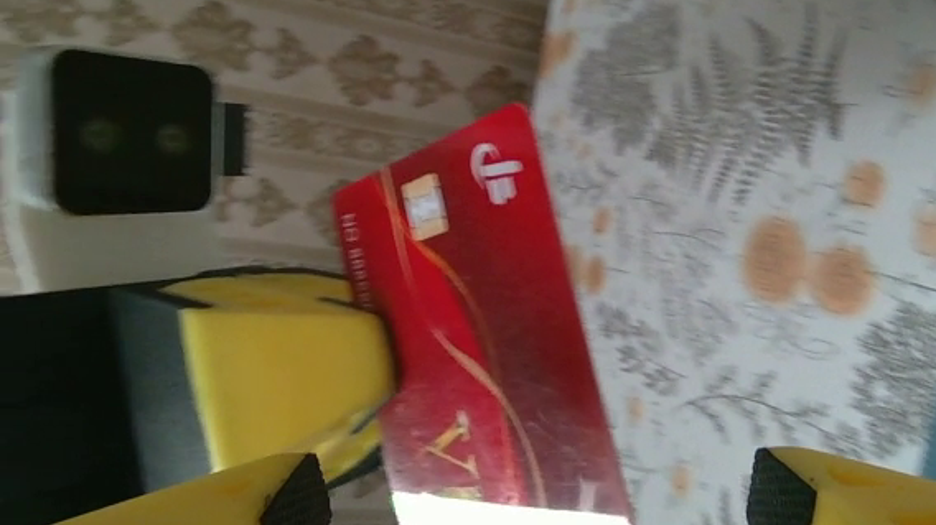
- How would you describe where the red card at (511, 502) is, relative to the fingers, on all three gripper axes in mm? No need to be exact.
- Left by 5 millimetres, down by 15 millimetres, forward by 9 millimetres
